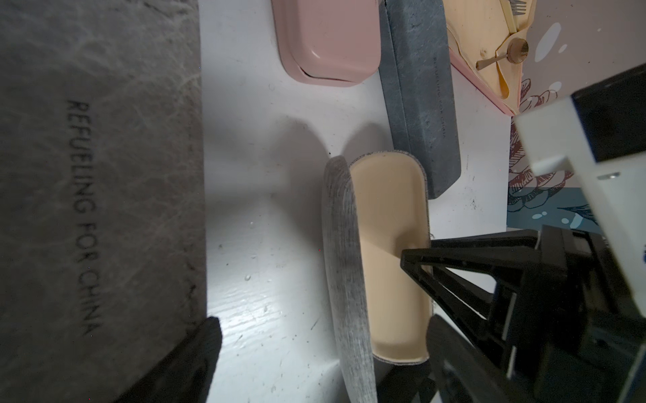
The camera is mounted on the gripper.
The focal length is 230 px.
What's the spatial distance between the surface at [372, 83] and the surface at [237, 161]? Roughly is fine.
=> 136 mm
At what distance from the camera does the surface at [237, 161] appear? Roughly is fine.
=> 128 mm
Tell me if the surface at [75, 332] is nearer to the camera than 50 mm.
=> no
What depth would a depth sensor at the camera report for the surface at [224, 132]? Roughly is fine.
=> 123 mm
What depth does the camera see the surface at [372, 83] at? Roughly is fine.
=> 197 mm
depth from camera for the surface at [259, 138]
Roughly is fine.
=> 135 mm
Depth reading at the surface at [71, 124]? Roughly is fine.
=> 66 mm
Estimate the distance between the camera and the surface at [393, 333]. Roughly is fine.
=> 167 mm
